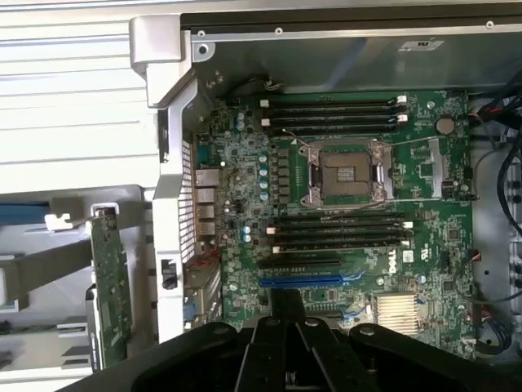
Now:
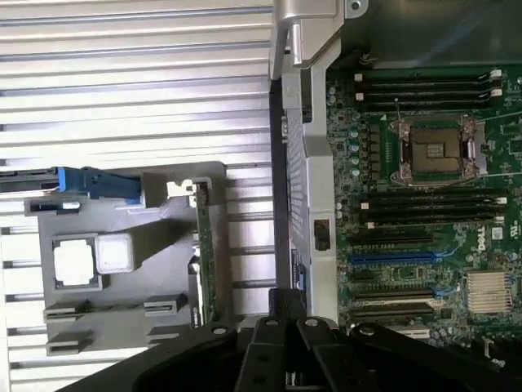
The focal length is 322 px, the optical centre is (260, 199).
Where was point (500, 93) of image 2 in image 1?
[405, 118]
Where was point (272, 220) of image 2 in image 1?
hidden
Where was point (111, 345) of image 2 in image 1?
[30, 365]
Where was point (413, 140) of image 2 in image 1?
[323, 164]
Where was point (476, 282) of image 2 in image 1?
[385, 305]
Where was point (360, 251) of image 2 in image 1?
[270, 274]
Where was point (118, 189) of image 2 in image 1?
[15, 218]
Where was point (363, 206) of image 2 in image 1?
[269, 230]
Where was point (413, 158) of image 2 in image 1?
[323, 182]
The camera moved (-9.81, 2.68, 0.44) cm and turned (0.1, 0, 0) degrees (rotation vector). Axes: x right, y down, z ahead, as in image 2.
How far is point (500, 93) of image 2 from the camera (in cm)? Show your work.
In image 1: (405, 118)
Lens distortion: small
With the camera's turn undone = (405, 118) rotated by (-0.1, 0, 0) degrees = (405, 119)
Disparity in x = 405 − 500 = -95 px
Pixels from centre = 405 − 260 = 145 px
Depth = (focal length × move right − pixels from centre × move ahead) ÷ disparity = (322 × (-9.81) − 145 × 0.44) ÷ (-95) = (-3158.82 − 63.8) ÷ (-95) = -3222.62 ÷ (-95) = 33.9 cm
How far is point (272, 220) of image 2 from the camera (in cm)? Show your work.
In image 1: hidden, so can't triangulate
Depth ≈ 37.5 cm
